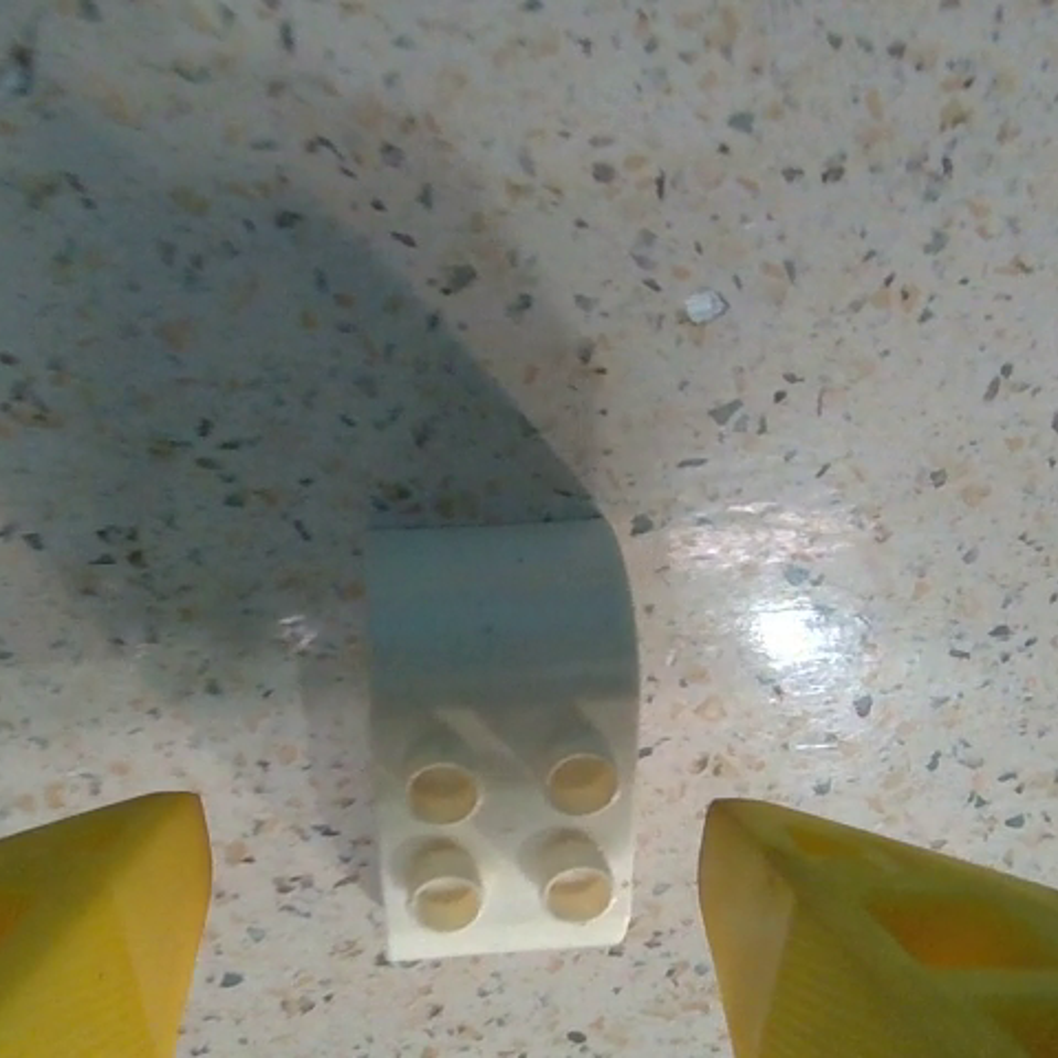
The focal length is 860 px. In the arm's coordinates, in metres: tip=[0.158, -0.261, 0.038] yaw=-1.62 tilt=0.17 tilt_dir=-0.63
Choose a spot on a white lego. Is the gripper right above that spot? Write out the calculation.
White lego: pixel (501, 627)
Where the gripper would land: (447, 806)
Gap right in the picture ≈ 0.007 m
Gap up in the picture ≈ 0.018 m
Picture right, in the arm's axes = (cos(yaw), sin(yaw)) = (cos(-1.62), sin(-1.62)) = (-0.049, -0.999)
Picture up, in the arm's axes = (-sin(yaw), cos(yaw)) = (0.999, -0.049)
Move = gap right · picture right + gap up · picture up = 0.007 · (-0.049, -0.999) + 0.018 · (0.999, -0.049) = (0.018, -0.008) m
New position = tip + move = (0.158, -0.261) + (0.018, -0.008) = (0.176, -0.269) m
Length of the move = √(0.018² + (-0.008)²) = 0.01970 m
Lined up (within 0.02 m)? 0.01970 < 0.02, so yes
